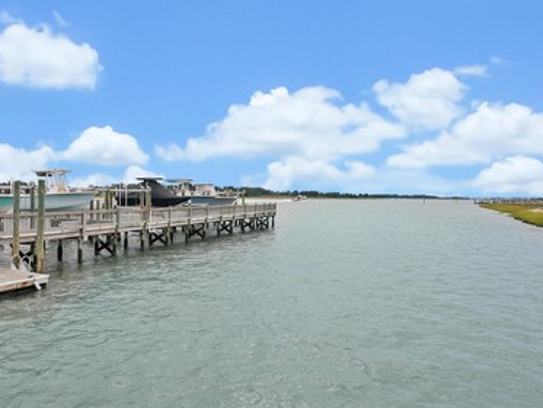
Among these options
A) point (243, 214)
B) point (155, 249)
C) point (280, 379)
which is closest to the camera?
point (280, 379)

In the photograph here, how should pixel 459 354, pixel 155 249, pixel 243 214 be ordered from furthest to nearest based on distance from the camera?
pixel 243 214
pixel 155 249
pixel 459 354

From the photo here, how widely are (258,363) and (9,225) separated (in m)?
17.1

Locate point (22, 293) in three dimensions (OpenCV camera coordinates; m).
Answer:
(-9.03, 3.25, 17.30)

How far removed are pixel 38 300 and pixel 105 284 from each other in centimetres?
367

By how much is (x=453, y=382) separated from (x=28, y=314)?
11924 mm

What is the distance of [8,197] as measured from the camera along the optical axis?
36979 millimetres

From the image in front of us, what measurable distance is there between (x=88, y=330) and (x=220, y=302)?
5.25 metres

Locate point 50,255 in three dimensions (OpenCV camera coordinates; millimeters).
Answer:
(-12591, 2947, 27306)

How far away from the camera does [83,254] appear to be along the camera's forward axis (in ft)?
95.5

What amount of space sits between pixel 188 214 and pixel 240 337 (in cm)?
2445

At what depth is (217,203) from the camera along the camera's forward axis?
6250cm

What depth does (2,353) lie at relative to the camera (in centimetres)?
1113

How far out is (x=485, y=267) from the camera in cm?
2928

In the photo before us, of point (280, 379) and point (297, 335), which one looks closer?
point (280, 379)

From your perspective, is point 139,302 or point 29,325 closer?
point 29,325

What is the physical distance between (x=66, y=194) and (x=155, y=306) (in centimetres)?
2710

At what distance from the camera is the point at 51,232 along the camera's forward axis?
2417 centimetres

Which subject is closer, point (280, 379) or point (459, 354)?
point (280, 379)

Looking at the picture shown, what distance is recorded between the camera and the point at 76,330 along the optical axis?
43.8ft

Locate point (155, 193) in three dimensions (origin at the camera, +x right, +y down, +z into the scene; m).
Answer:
(-13.73, -1.25, 57.57)

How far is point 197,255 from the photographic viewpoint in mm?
30110

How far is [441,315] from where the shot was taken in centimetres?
1717
